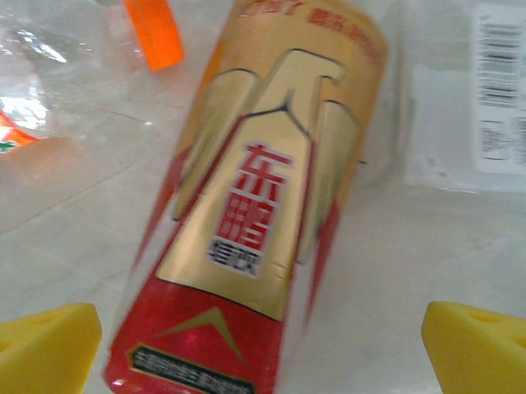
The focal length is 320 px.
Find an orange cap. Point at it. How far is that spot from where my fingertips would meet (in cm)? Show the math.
Where the fingertips would meet: at (261, 320), depth ≈ 9.3 cm
Orange cap: at (150, 16), depth ≈ 12.7 cm
Forward = object depth - fingertip depth = 12.7 - 9.3 = 3.4 cm
Right of the fingertips ≈ -4.3 cm
Down from the fingertips ≈ -10.7 cm
Straight-line distance = √(forward² + right² + down²) = √(3.4² + (-4.3)² + (-10.7)²) = 12.0 cm
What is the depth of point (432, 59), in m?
0.11
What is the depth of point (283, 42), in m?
0.10
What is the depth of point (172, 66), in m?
0.16
